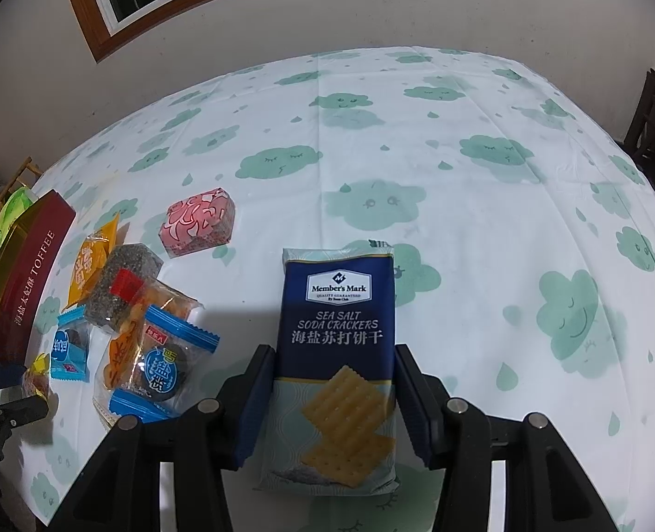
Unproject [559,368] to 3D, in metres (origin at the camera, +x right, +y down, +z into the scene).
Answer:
(0.119, 0.051, 0.102)

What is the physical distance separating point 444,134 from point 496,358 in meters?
0.188

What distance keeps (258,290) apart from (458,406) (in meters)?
0.118

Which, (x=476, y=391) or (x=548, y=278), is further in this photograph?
(x=548, y=278)

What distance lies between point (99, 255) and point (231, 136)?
17.5 cm

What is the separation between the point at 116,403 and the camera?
3.93 inches

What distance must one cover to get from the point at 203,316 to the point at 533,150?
0.964 feet

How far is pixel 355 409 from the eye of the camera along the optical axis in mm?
93

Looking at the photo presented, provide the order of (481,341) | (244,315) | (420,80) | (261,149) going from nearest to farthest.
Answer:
(481,341)
(244,315)
(261,149)
(420,80)

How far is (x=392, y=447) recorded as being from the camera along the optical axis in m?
0.086

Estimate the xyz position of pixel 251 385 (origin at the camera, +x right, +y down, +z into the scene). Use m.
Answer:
(-0.025, 0.038, 0.083)

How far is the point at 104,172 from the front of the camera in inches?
11.92

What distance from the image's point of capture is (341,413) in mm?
93

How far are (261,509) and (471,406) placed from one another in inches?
4.02

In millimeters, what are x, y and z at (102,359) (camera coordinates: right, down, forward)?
(-149, 60, 136)

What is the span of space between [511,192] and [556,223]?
0.040 metres

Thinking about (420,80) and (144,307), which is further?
(420,80)

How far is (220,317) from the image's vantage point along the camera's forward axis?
0.488ft

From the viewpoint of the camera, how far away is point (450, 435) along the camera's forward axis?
0.206 feet

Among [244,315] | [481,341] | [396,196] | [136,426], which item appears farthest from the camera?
[396,196]

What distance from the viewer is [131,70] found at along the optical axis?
0.796 m

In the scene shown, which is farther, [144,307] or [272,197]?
[272,197]

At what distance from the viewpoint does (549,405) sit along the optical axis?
0.094 metres
